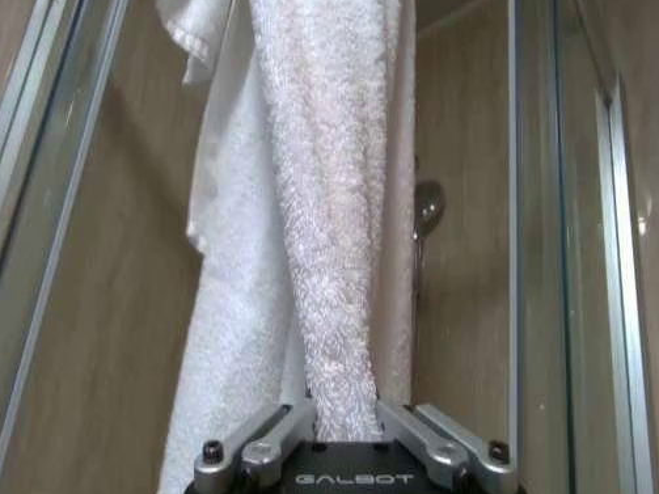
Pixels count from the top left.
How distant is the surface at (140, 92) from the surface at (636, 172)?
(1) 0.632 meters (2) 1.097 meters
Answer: 2
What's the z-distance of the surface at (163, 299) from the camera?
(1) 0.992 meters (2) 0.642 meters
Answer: 1
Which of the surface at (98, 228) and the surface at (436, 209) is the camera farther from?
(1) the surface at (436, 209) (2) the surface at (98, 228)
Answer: 1
